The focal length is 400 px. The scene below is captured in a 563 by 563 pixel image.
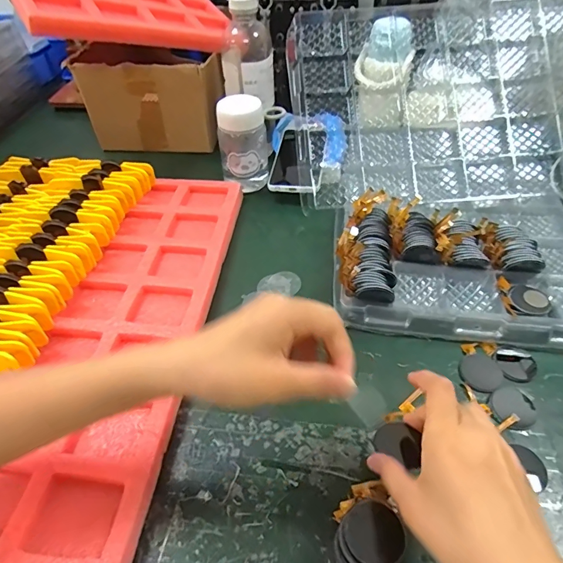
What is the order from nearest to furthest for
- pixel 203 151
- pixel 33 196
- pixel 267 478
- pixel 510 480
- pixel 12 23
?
pixel 510 480 → pixel 267 478 → pixel 33 196 → pixel 203 151 → pixel 12 23

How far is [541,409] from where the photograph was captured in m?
0.385

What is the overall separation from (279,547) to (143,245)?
37.4 centimetres

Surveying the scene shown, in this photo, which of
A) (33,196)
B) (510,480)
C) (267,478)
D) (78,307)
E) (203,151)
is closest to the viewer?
(510,480)

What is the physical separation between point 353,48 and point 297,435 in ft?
1.755

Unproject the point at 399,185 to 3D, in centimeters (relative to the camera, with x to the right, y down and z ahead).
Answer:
(16.3, -13.3, 55.2)

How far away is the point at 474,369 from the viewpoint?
0.413m

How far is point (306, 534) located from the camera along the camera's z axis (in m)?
0.318

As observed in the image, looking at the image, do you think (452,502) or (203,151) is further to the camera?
(203,151)

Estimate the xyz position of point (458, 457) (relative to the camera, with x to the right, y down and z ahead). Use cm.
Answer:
(10.4, 10.3, 23.4)

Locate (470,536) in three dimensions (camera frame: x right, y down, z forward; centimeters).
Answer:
(10.2, 13.8, 21.7)

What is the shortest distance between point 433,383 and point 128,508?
247 millimetres

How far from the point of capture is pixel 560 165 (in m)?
0.566

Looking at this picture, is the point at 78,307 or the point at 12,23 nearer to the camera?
the point at 78,307

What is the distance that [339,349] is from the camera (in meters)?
0.266

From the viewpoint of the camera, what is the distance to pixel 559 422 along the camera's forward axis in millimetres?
376

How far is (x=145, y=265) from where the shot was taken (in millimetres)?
493

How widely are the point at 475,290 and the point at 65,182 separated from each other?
54.6 cm

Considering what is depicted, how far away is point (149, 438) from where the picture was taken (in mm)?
344

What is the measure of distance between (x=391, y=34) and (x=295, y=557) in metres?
0.661

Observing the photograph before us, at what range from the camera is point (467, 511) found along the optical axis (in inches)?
8.72

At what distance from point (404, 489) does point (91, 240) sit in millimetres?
415

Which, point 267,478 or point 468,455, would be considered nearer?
point 468,455
